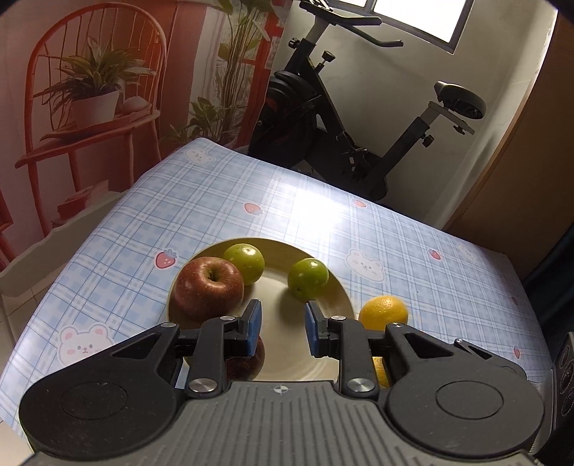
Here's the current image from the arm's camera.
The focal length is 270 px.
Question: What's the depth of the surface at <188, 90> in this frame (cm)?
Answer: 71.5 centimeters.

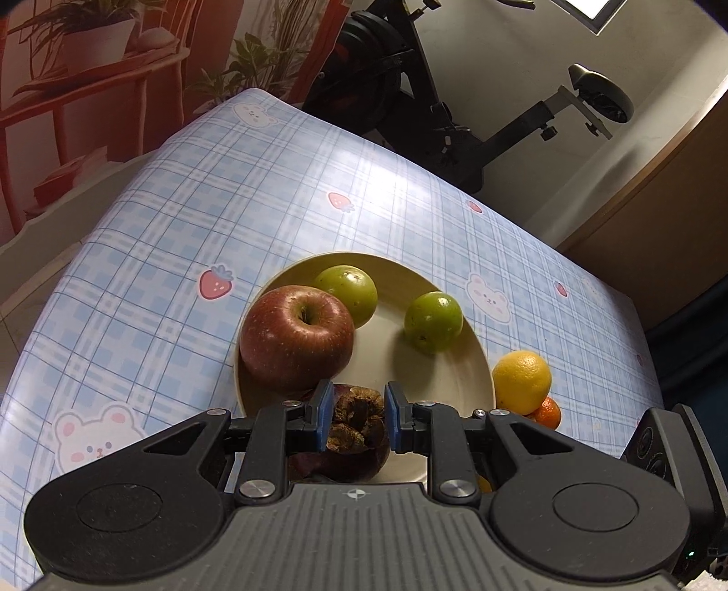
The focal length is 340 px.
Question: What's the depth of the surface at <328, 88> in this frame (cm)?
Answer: 98.0 centimeters.

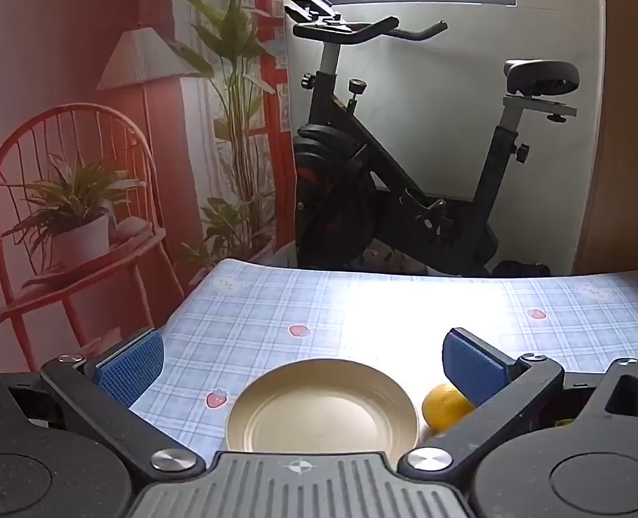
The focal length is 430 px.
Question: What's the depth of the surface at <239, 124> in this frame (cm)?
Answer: 110.2 centimeters.

